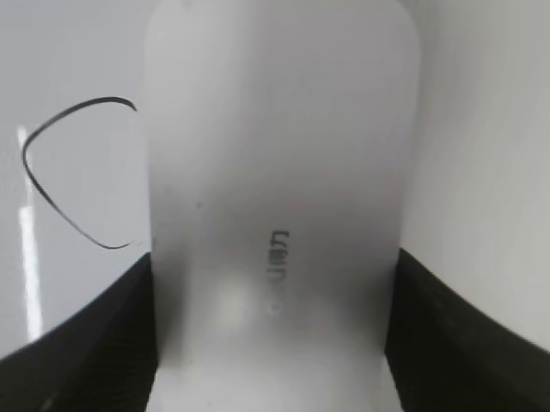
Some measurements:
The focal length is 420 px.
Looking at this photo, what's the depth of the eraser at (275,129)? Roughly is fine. 11 cm
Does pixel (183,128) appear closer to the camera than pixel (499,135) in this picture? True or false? true
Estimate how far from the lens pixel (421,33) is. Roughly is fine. 22 cm
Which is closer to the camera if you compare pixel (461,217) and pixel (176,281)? pixel (176,281)
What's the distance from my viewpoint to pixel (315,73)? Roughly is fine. 11 cm
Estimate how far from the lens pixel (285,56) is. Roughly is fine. 10 cm
